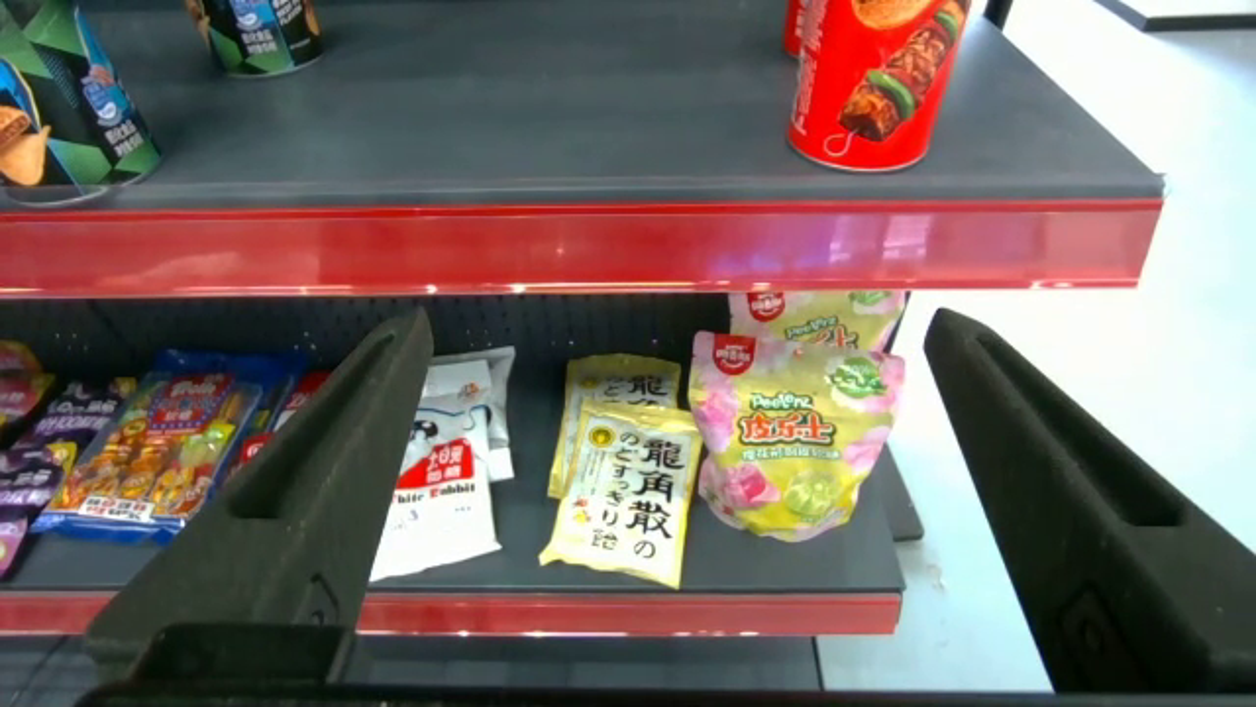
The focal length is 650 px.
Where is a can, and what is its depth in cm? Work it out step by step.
Location: (878, 42)
Edge pixels: (801, 68), (944, 91)
Span in pixels = sqrt((944 - 801)^2 + (91 - 68)^2) = 145 px
Real span: about 6.1 cm
Depth = focal length * real span / span in pixels = 650 * 6.1 / 145 = 27.3 cm
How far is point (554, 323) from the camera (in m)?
0.78
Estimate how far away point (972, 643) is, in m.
1.00
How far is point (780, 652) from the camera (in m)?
0.92
